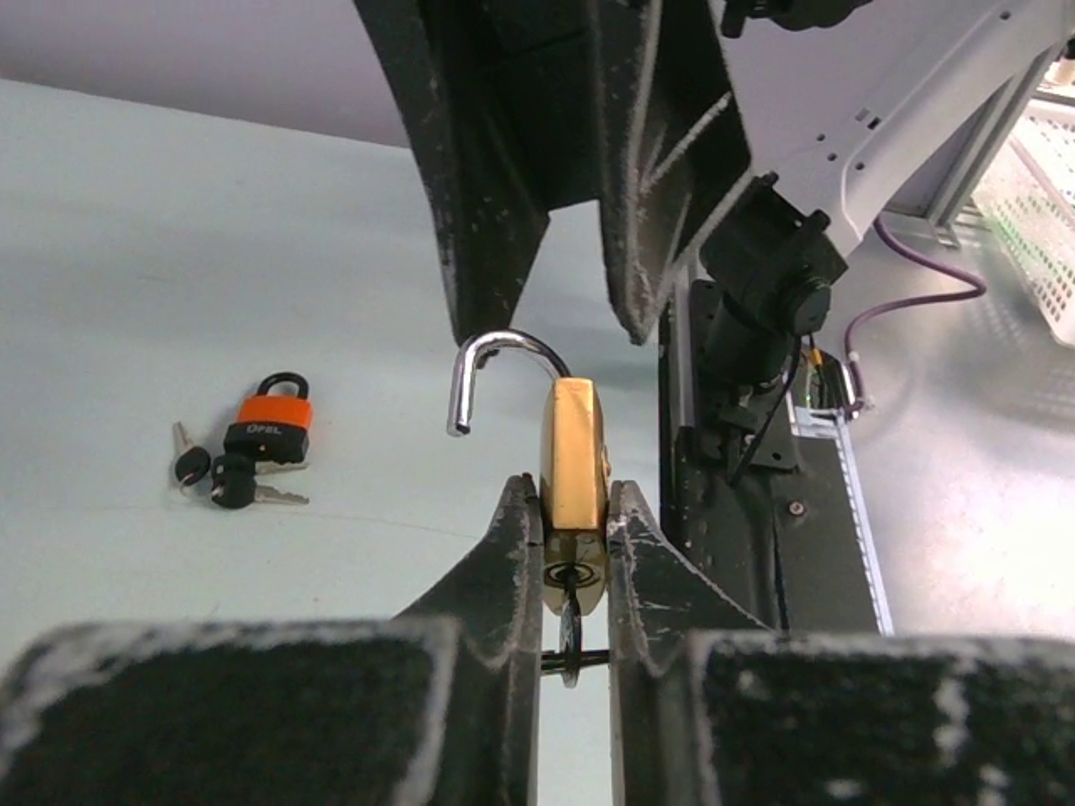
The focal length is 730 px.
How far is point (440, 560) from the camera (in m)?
0.421
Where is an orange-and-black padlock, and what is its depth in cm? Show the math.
Location: (269, 435)
Opposite edges: (240, 413), (311, 420)
Apparent size = √((311 - 240)² + (420 - 413)²) = 71 px
Physical size ≈ 4.2 cm
Depth = focal length · physical size / apparent size = 730 · 4.2 / 71 = 43.2 cm
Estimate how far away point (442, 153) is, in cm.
18.6
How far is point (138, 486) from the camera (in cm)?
42.3
